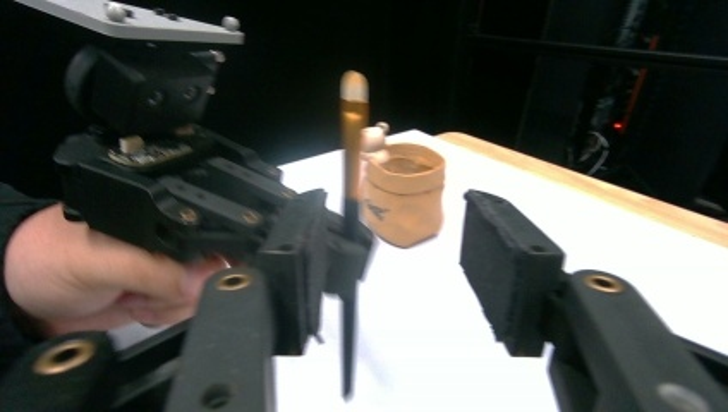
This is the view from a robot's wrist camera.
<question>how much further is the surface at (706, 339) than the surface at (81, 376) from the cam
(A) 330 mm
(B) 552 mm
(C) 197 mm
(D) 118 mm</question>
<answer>(C) 197 mm</answer>
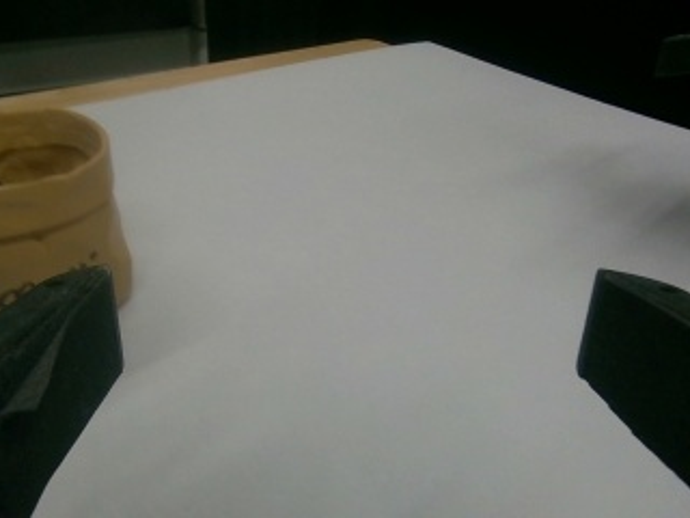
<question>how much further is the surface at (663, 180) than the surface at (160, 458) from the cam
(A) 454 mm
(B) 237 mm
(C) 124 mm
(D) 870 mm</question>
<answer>(B) 237 mm</answer>
